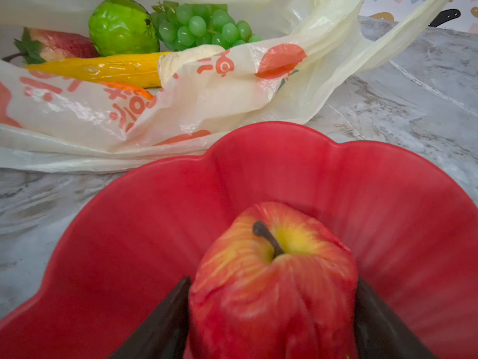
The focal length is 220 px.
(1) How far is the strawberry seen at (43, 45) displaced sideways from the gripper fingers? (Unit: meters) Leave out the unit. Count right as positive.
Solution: -0.222
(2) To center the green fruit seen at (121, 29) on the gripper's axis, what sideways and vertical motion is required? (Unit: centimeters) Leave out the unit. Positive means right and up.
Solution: [-16.1, 10.3]
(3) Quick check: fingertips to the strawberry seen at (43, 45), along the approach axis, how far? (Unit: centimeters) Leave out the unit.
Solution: 17.1
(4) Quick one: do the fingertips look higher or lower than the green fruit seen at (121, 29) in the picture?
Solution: lower
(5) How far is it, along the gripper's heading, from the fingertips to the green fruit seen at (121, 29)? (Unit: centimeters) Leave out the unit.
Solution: 20.1
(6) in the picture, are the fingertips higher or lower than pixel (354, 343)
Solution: higher
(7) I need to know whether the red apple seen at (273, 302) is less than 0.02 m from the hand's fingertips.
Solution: no
